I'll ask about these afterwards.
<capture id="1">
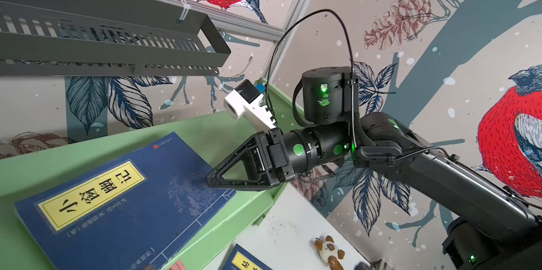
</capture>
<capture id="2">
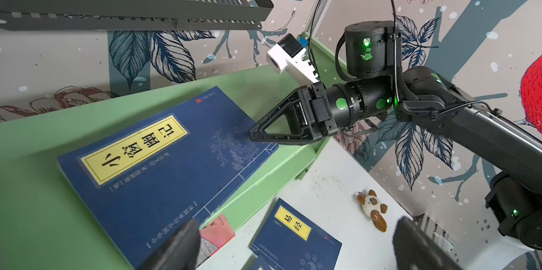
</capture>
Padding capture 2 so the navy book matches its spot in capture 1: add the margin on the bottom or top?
Top
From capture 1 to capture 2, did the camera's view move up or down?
Down
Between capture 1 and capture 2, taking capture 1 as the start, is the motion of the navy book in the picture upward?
Yes
